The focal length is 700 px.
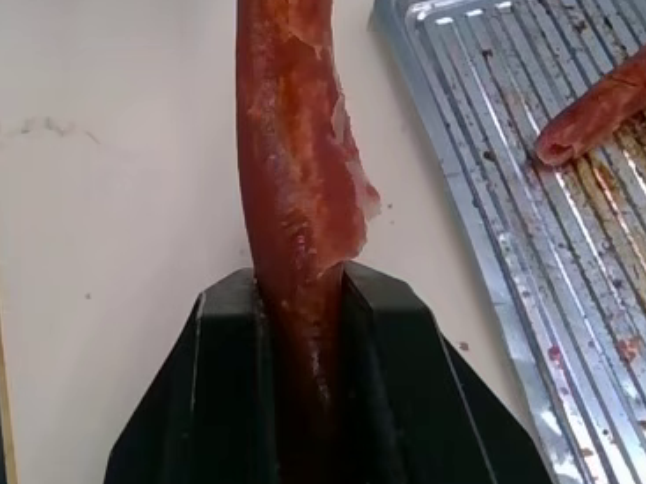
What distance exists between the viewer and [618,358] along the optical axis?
0.739 ft

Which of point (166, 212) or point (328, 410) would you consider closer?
point (328, 410)

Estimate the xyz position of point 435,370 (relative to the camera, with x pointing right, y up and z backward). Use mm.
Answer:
(11, -13, -70)

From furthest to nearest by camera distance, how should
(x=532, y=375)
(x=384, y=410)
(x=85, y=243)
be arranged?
(x=85, y=243)
(x=532, y=375)
(x=384, y=410)

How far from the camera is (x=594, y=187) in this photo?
9.71 inches

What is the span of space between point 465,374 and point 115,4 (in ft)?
0.97

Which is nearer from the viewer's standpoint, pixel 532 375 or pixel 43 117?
pixel 532 375

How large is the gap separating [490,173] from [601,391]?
8.1cm

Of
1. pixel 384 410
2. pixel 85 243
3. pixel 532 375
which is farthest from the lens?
pixel 85 243

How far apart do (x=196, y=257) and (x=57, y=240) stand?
0.06 metres

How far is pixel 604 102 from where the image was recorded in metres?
0.24

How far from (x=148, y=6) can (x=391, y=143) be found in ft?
0.45

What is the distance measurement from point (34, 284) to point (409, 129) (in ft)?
0.51

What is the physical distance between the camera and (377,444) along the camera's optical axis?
65mm

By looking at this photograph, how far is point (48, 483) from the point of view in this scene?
21.7 cm

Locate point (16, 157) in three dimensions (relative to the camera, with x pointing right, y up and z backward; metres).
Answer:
(-0.126, 0.035, -0.274)

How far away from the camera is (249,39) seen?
9.6cm

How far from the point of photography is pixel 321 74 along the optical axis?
3.73 inches

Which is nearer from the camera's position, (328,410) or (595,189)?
(328,410)

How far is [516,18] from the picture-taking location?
0.28 meters

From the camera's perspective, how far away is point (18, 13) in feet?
1.02

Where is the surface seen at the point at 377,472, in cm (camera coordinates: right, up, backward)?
(0.5, -2.2, -6.6)

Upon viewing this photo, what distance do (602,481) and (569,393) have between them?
2.6 cm
